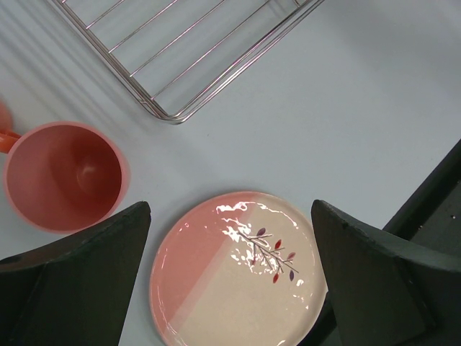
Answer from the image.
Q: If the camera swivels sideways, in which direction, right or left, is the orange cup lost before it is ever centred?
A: Right
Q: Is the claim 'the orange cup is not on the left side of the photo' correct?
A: No
